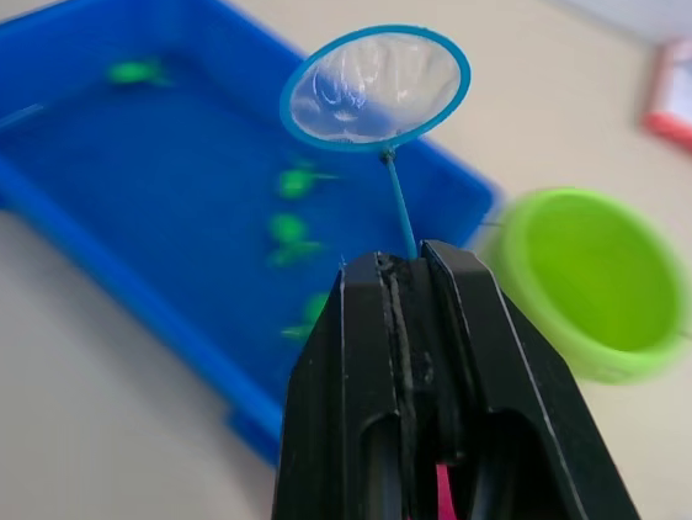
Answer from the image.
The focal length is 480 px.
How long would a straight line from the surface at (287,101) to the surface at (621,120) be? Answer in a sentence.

In the real scene, the surface at (287,101) and the surface at (621,120) are separated by 41.7 centimetres, point to point.

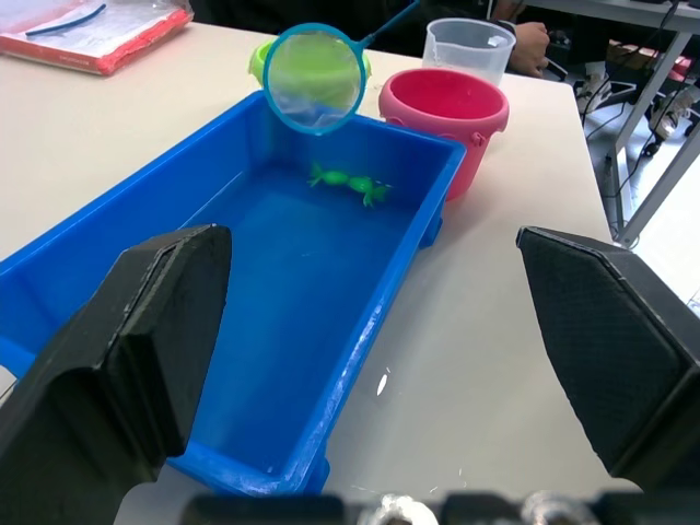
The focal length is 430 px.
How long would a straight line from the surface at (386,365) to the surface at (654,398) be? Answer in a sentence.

In the real scene, the surface at (386,365) and the surface at (654,398) are separated by 19.1 centimetres, point to point.

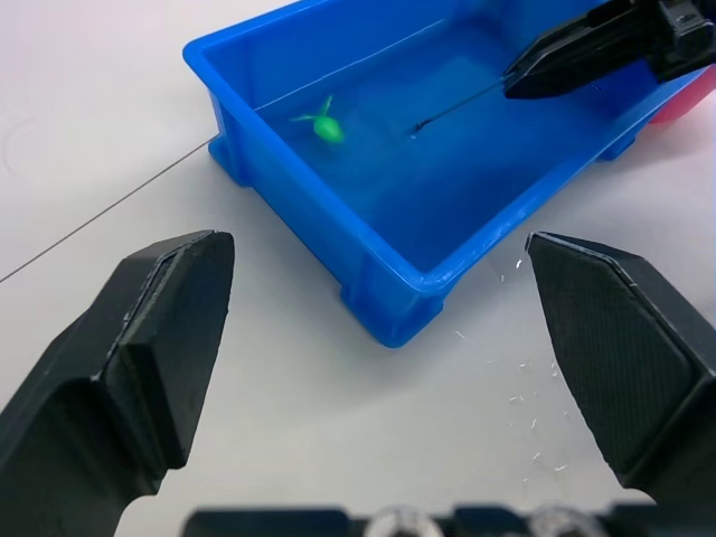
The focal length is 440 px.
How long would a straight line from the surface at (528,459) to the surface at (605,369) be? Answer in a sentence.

In the real scene, the surface at (528,459) and the surface at (605,369) are separated by 18.4 centimetres, point to point.

